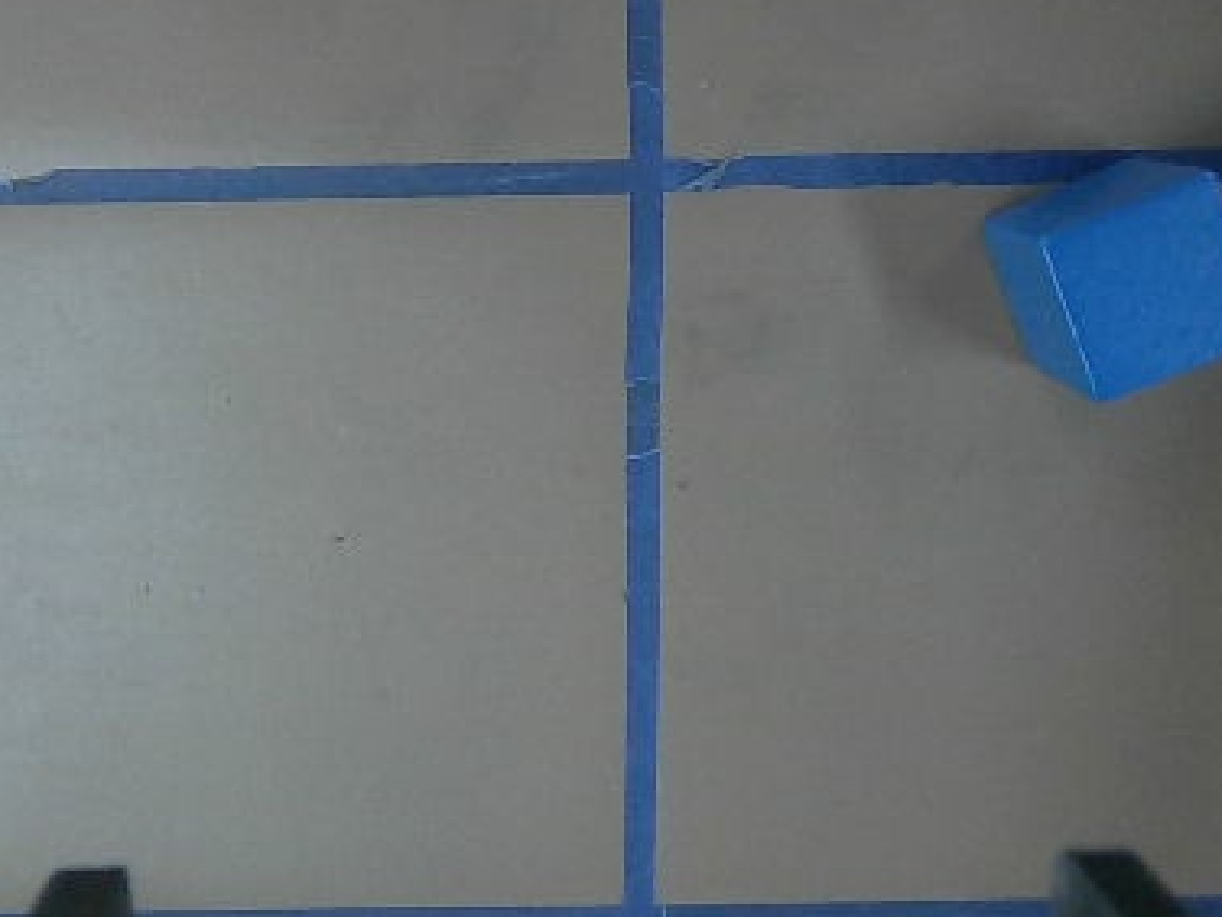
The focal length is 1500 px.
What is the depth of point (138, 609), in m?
0.466
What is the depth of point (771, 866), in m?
0.481
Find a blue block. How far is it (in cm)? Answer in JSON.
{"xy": [1126, 274], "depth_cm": 39.5}
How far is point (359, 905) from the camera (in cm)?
48.4
